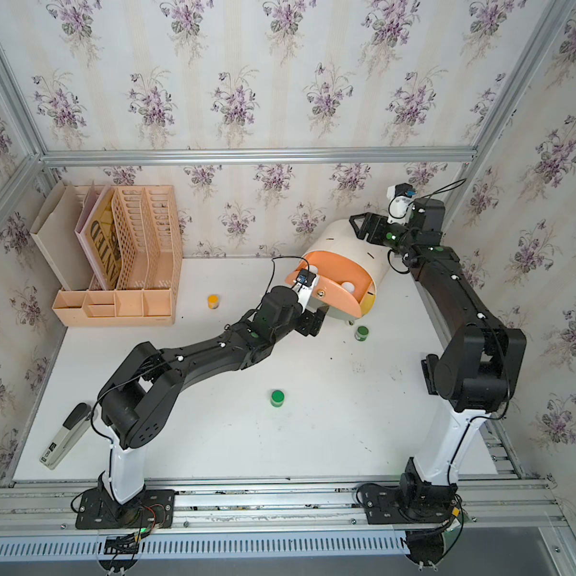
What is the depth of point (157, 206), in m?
1.114
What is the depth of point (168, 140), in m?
0.968
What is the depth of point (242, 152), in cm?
98.7
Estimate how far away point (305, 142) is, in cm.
97.7
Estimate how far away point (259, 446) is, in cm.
83.7
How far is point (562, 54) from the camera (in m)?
0.742
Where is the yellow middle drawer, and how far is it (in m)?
(369, 300), 0.913 m
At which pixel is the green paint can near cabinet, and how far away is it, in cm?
(360, 335), 100.2 cm
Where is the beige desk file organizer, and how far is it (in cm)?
(144, 294), 101.8 cm
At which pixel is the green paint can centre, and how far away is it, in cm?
(278, 396), 88.0 cm
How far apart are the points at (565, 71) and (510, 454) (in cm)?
87.6
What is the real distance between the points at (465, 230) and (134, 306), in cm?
101.7
